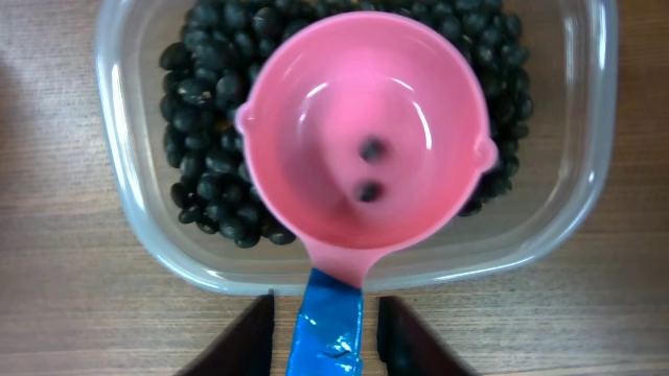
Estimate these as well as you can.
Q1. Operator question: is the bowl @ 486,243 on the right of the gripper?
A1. yes

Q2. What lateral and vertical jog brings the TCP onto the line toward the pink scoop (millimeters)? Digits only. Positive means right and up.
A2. 11, 58

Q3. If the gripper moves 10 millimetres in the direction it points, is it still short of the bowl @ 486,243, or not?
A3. yes

